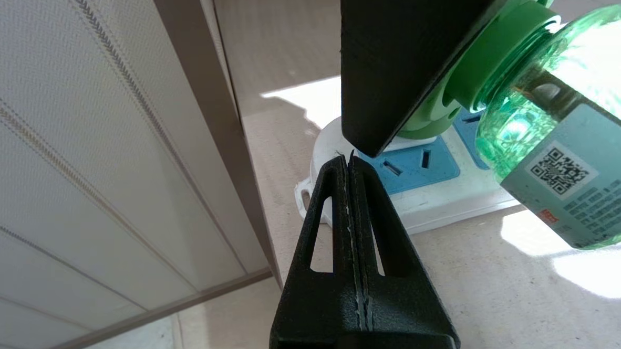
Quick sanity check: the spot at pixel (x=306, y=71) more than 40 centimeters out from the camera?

nope

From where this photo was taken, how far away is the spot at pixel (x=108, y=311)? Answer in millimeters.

~724 millimeters

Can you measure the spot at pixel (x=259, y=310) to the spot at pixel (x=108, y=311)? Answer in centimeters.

~32.6 centimeters

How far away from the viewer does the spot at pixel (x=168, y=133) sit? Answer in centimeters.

~44.1 centimeters

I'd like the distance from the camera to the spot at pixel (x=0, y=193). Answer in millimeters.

~417 millimeters

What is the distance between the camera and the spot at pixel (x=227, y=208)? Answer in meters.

~0.606 meters

